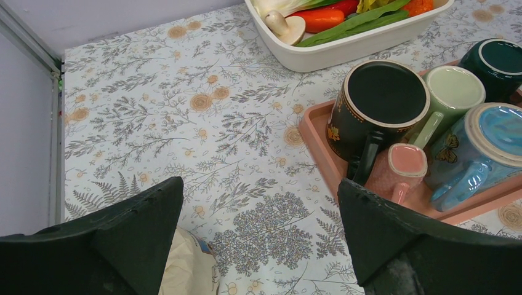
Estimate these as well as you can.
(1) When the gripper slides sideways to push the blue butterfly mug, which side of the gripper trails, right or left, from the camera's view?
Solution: left
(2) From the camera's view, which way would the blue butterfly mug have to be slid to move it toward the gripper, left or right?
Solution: left
